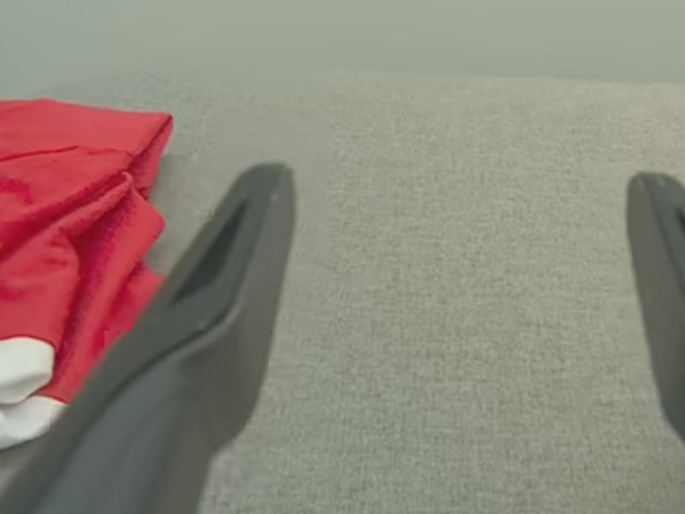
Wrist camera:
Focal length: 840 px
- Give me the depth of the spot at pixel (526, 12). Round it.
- 83 centimeters
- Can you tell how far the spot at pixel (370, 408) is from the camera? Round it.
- 29 centimeters
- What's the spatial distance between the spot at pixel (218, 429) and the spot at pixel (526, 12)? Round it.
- 82 centimeters
